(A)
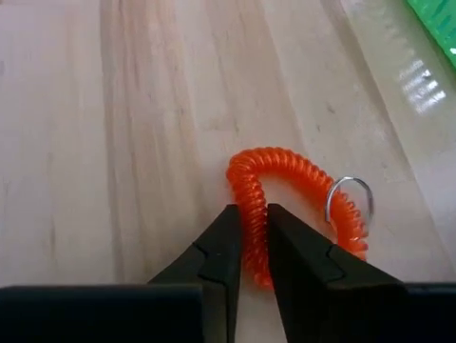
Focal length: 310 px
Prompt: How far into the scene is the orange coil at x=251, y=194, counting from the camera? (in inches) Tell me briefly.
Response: 4.2 inches.

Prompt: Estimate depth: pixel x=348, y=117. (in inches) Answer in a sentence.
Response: Its depth is about 5.2 inches.

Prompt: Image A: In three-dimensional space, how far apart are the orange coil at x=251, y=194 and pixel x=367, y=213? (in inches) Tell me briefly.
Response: ~1.9 inches

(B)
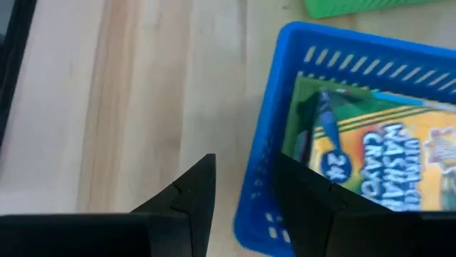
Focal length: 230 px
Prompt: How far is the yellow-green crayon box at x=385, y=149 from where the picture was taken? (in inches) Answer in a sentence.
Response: Its depth is about 4.4 inches.

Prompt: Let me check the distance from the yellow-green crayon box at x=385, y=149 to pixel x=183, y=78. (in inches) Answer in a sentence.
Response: I get 5.6 inches.

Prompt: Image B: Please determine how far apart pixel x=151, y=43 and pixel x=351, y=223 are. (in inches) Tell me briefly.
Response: Straight line: 7.5 inches.

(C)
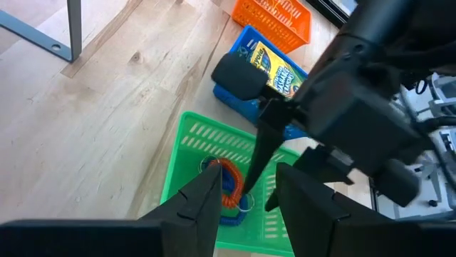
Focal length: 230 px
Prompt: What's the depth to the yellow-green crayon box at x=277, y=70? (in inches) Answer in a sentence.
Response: The camera is 13.0 inches from the yellow-green crayon box at x=277, y=70.

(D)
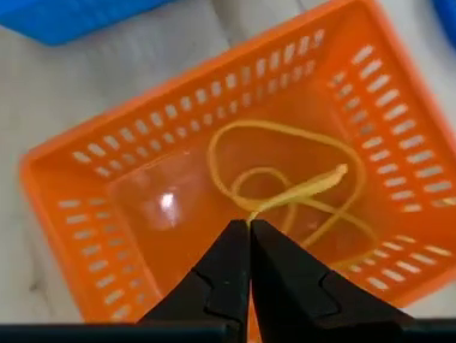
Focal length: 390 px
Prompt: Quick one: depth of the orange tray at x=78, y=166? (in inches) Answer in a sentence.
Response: That's 6.4 inches.

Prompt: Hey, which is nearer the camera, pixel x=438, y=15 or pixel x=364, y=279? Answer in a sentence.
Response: That would be pixel x=364, y=279.

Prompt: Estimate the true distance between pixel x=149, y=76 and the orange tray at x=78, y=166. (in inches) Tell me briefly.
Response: 2.7 inches or so.

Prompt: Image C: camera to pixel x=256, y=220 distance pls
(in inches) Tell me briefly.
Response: Looks like 10.8 inches.

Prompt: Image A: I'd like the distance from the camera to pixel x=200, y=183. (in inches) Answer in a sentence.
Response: Its depth is about 4.4 inches.

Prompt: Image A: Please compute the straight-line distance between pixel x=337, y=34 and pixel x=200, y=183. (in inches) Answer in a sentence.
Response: My estimate is 4.0 inches.

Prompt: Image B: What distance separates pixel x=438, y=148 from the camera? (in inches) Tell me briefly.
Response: 4.4 inches, roughly.

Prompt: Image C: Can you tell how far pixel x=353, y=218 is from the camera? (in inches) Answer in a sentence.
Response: I'd say 2.3 inches.

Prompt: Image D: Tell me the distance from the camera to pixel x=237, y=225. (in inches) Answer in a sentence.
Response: Pixel x=237, y=225 sits about 4.0 inches away.

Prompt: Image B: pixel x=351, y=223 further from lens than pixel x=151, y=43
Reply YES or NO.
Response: NO.

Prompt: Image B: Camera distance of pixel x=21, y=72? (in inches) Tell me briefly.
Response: Roughly 7.7 inches from the viewpoint.

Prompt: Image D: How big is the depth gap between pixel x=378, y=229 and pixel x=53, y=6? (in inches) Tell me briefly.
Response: About 1.2 inches further away.

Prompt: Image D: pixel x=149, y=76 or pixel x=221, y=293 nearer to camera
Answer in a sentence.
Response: Pixel x=221, y=293 is nearer.

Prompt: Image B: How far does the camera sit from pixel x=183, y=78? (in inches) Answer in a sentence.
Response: Its depth is about 7.3 inches.

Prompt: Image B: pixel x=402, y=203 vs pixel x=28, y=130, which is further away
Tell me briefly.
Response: Farther: pixel x=28, y=130

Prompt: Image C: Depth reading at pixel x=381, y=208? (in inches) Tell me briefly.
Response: 16.3 inches, roughly.

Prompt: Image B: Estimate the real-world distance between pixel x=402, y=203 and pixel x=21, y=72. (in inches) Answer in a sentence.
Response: They're about 11.1 inches apart.

